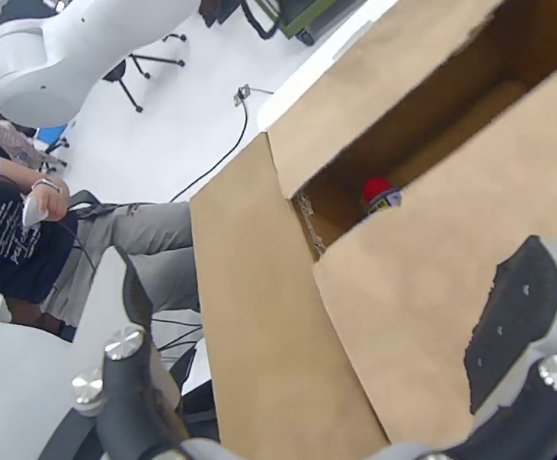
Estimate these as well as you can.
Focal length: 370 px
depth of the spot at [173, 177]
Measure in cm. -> Somewhere near 223.0cm.
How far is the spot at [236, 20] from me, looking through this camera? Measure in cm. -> About 255.7cm.
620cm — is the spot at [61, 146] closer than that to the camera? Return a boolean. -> True
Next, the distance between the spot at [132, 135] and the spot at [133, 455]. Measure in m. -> About 3.152m.
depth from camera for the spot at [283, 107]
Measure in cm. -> Around 65.6cm.
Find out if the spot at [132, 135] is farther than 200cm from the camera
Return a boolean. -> True
